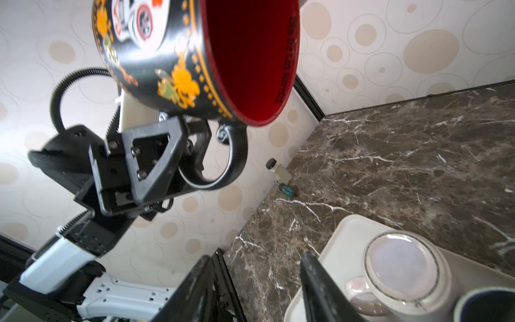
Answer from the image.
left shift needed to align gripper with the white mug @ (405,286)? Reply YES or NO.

NO

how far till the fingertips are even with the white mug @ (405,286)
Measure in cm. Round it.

Approx. 5 cm.

